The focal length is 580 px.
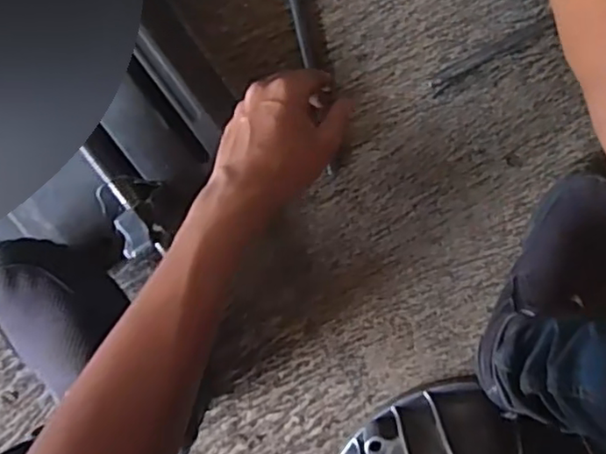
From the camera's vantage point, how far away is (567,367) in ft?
1.533

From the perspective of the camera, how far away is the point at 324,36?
573 millimetres

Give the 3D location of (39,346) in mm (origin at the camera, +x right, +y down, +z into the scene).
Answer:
(-218, 97, 570)

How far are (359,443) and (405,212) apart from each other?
261mm

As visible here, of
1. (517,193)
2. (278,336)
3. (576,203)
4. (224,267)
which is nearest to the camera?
(224,267)

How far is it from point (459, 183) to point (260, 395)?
31.9cm

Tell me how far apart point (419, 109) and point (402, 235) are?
0.136m

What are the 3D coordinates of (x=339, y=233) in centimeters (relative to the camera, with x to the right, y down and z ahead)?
(4.2, 0.5, 63.0)

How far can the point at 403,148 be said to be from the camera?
1.966 feet

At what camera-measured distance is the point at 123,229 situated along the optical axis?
512 millimetres

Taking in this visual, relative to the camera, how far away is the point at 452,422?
63.2 cm

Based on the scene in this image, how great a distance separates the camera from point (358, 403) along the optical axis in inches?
27.03

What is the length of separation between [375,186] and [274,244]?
12.4cm

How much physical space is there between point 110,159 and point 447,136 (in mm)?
323

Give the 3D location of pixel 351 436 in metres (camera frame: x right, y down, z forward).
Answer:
(0.060, 0.230, 0.695)

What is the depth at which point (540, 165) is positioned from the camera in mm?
591

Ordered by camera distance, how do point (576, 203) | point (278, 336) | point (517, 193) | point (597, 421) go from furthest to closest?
1. point (278, 336)
2. point (517, 193)
3. point (576, 203)
4. point (597, 421)

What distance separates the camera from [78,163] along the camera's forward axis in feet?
1.854

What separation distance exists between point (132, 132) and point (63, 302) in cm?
15.4

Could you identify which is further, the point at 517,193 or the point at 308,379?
the point at 308,379

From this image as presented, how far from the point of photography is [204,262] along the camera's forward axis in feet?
1.173

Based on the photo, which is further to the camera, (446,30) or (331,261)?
(331,261)

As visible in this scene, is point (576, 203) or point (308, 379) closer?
point (576, 203)
